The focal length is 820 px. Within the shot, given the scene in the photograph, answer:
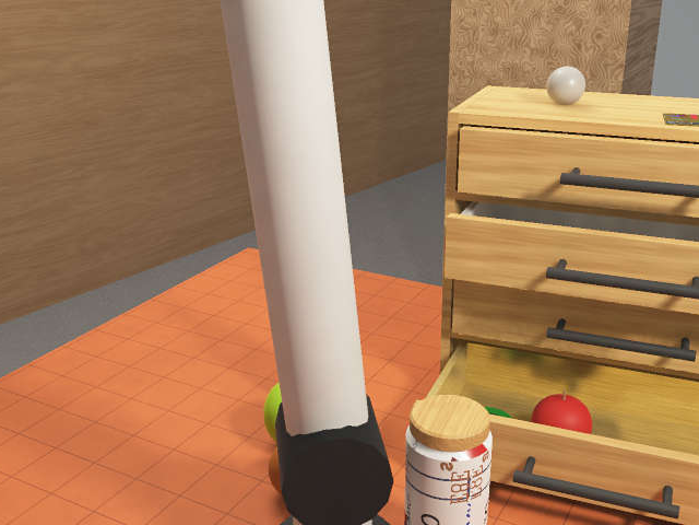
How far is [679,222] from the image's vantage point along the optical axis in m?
0.778

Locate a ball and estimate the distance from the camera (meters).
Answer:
[566,85], 0.834 meters

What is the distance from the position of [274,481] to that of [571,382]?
0.352 m

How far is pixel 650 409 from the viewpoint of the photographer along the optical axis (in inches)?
34.54

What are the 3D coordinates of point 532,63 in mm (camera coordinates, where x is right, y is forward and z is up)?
(604, 2689, 654)

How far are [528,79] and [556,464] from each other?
215.5 centimetres

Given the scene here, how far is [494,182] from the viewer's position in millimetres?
823

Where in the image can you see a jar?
(448, 462)

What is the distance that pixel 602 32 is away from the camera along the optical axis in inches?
100.26

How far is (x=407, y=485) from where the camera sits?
655 mm

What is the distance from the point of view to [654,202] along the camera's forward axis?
0.769 metres

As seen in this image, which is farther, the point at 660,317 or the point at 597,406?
the point at 597,406

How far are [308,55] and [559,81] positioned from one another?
0.415 meters

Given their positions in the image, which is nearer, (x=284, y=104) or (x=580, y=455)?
(x=284, y=104)

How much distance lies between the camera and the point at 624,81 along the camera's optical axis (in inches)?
101.74

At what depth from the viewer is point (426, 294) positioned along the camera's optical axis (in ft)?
4.020

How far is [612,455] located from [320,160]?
40.0cm

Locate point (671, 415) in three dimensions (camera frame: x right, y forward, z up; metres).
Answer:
(0.345, 0.870, -0.163)

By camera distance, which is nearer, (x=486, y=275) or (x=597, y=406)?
(x=486, y=275)
